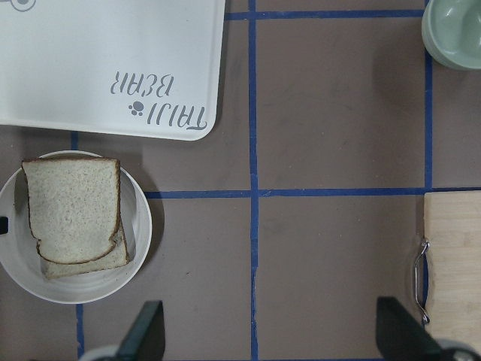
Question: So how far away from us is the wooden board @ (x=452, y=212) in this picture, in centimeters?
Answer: 46 centimeters

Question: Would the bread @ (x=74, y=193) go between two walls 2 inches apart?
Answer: no

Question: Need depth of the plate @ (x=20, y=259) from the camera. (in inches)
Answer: 18 inches

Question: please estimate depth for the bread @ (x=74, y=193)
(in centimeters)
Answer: 43 centimeters

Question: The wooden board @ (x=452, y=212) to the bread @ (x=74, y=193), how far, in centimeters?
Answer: 49 centimeters

